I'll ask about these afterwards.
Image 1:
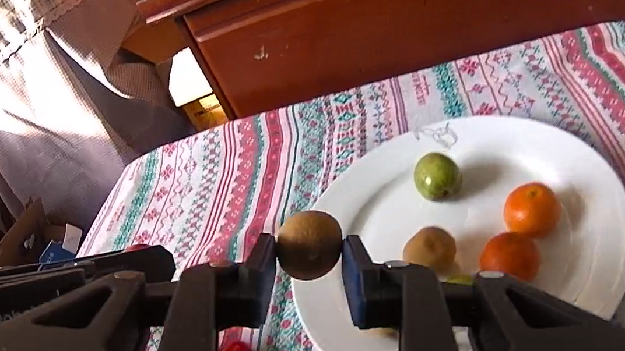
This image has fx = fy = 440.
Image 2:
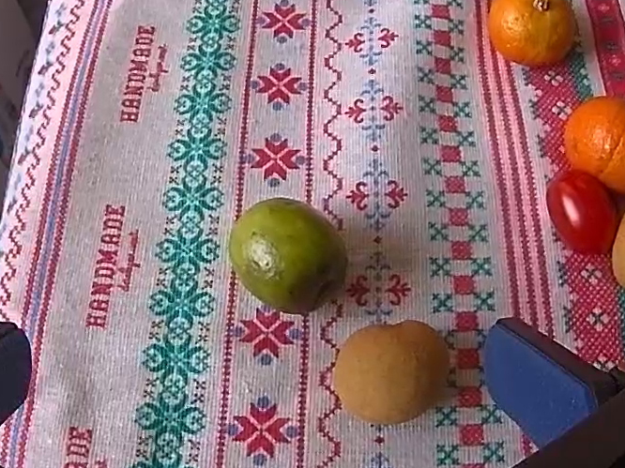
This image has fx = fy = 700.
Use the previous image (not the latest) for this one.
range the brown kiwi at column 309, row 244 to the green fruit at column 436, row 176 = 14 centimeters.
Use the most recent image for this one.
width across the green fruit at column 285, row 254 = 3 centimeters.
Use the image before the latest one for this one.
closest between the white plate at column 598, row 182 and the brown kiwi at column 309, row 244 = The brown kiwi.
